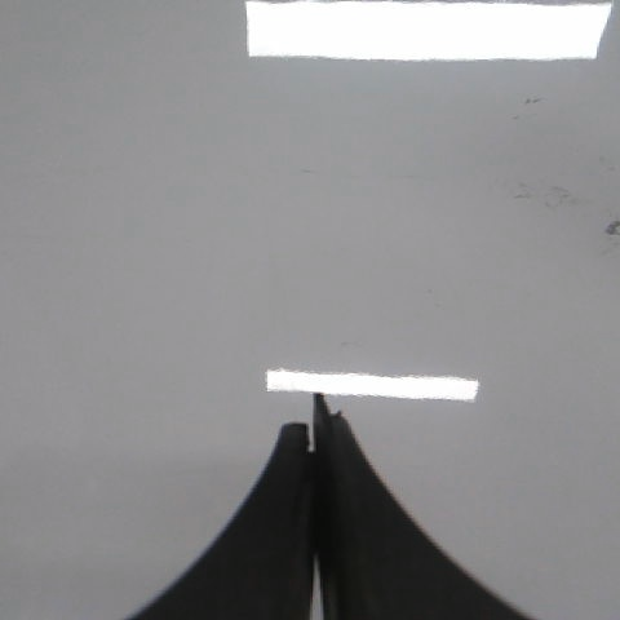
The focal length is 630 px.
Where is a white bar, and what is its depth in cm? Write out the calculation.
Pixel: (359, 31)
Opposite edges: (248, 29), (602, 31)
Size in the image = √((602 - 248)² + (31 - 29)²) = 354 px
Actual size ≈ 20.6 cm
Distance from the camera = focal length × actual size / size in the image = 630 × 20.6 / 354 = 36.7 cm
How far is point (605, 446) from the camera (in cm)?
33.2
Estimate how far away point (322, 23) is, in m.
0.38
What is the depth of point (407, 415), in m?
0.34
